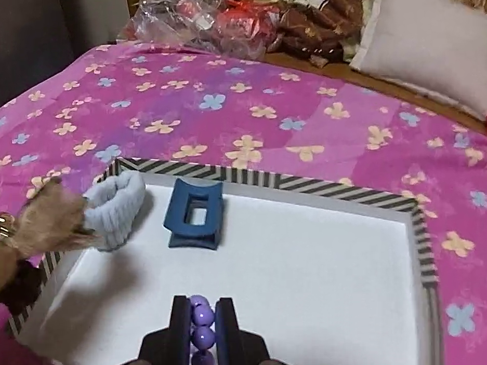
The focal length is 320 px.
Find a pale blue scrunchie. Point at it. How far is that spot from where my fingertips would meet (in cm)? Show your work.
Where the fingertips would meet: at (199, 312), depth: about 12.9 cm
Pale blue scrunchie: at (114, 200), depth: about 28.3 cm
Ahead = object depth - fingertip depth = 28.3 - 12.9 = 15.4 cm
Right of the fingertips: about -7.6 cm
Down from the fingertips: about -5.8 cm
Total distance = sqrt(ahead^2 + right^2 + down^2) = sqrt(15.4^2 + (-7.6)^2 + (-5.8)^2) = 18.1 cm
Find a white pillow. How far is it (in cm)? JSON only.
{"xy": [423, 41], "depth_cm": 52.8}
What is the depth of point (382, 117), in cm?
42.3
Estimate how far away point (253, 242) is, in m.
0.29
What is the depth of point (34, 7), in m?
0.97
